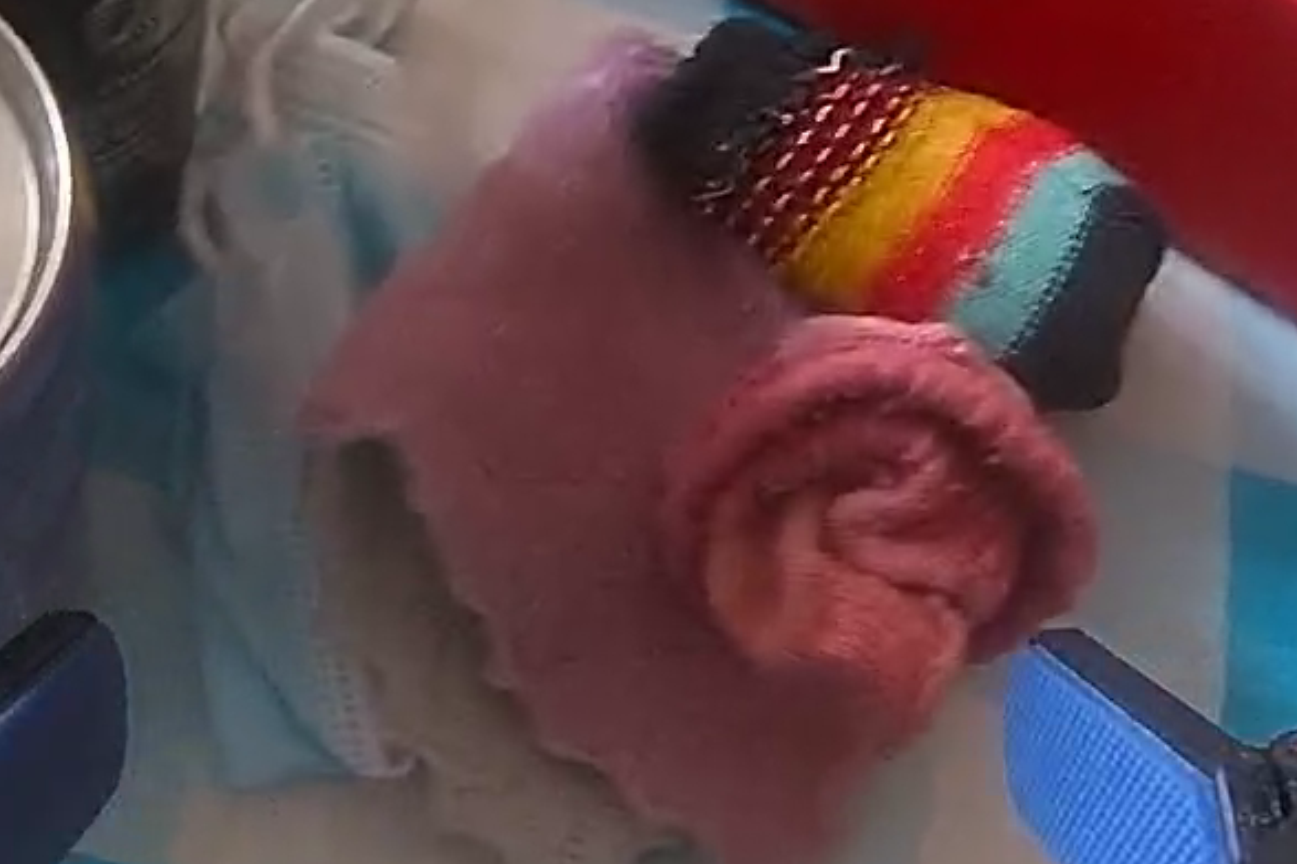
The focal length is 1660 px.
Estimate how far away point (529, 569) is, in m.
0.22
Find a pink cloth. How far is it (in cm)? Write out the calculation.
Location: (573, 330)
Edge pixels: (437, 234), (922, 706)
Apparent size = √((922 - 437)² + (706 - 234)²) = 677 px
Real size ≈ 9.5 cm
Depth = focal length · real size / apparent size = 1660 · 9.5 / 677 = 23.3 cm
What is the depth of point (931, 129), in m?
0.26
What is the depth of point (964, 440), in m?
0.22
